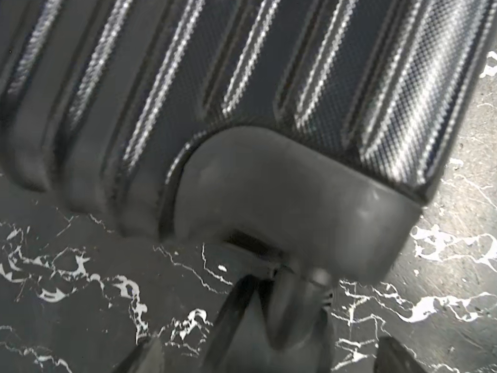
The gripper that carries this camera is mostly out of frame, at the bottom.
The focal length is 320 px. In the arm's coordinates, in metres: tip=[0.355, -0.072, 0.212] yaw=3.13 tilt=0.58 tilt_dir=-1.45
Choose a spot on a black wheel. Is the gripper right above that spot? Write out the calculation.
Black wheel: at (270, 367)
Where the gripper would land: (276, 341)
Gap right in the picture ≈ -0.002 m
Gap up in the picture ≈ -0.009 m
Picture right, in the arm's axes = (cos(yaw), sin(yaw)) = (cos(3.13), sin(3.13)) = (-1.000, 0.012)
Picture up, in the arm's axes = (-sin(yaw), cos(yaw)) = (-0.012, -1.000)
Move = gap right × picture right + gap up × picture up = -0.002 × (-1.000, 0.012) + (-0.009) × (-0.012, -1.000) = (0.002, 0.009) m
Target = tip + move = (0.355, -0.072) + (0.002, 0.009) = (0.357, -0.063) m
Distance to move = √(0.002² + 0.009²) = 0.009 m
Lined up (within 0.02 m)? 0.009 < 0.02, so yes
